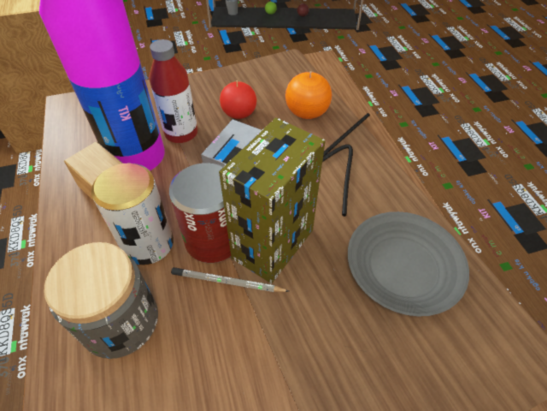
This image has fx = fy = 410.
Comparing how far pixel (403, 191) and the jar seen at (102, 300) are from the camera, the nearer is the jar seen at (102, 300).
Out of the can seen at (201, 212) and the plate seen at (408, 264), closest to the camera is the can.
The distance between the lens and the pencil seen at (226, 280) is 49.5 cm.
